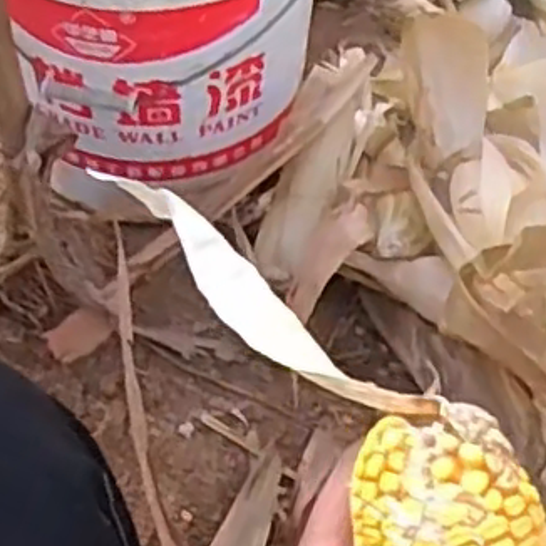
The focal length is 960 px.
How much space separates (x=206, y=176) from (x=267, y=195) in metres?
0.058

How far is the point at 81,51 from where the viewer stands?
71.2 centimetres

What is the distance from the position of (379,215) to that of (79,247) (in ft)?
0.829

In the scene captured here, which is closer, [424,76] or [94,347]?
[94,347]

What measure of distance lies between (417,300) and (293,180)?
150mm

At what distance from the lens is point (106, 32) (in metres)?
0.690

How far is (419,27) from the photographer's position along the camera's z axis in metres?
0.836

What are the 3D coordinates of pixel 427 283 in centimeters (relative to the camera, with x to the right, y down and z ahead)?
(13.0, 0.8, 81.0)

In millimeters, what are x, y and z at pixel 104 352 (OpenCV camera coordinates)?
(-138, 64, 794)

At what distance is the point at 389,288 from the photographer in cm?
81.7

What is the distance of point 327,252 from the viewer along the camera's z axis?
2.505 ft

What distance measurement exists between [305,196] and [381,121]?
118 mm

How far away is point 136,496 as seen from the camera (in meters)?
0.722

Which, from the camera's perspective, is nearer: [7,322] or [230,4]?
[230,4]

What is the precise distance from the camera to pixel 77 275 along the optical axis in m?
0.720

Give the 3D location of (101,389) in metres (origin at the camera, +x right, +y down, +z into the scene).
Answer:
(-0.132, 0.089, 0.749)

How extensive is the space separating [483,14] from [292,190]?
0.386 m

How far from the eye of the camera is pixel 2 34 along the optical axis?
25.32 inches

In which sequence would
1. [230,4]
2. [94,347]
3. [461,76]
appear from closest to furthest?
[230,4] → [94,347] → [461,76]

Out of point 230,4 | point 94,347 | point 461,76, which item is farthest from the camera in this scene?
point 461,76

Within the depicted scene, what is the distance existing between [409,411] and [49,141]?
49.1 cm

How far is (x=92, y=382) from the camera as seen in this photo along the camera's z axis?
2.474 ft

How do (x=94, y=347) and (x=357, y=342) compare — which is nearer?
(x=94, y=347)
